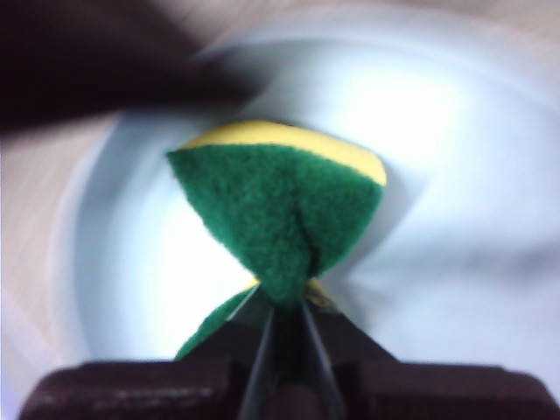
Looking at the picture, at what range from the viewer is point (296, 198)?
0.429 ft

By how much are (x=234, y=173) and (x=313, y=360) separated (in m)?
0.069

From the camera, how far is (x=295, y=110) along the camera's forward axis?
0.199 meters

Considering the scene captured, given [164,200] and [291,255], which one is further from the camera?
[164,200]

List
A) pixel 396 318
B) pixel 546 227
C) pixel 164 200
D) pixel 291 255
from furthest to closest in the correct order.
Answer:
pixel 164 200
pixel 396 318
pixel 546 227
pixel 291 255

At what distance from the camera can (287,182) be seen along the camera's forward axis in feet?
0.432

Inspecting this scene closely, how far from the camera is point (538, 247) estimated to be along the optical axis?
0.585ft

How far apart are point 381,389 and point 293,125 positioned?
159mm

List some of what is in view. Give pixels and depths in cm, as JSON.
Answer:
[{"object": "plate", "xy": [438, 174], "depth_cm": 19.0}]

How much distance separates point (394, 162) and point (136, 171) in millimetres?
135

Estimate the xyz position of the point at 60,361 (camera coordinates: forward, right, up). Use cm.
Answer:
(23.1, -13.2, -8.9)

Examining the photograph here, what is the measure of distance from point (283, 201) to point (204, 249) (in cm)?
10.1

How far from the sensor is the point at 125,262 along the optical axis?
216 millimetres

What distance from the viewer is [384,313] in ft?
0.656

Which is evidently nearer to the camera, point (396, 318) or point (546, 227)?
point (546, 227)

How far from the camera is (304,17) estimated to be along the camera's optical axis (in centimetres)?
19.5

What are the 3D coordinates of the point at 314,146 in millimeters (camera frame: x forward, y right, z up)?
(179, 13, 28)

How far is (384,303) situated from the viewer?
20.1 centimetres
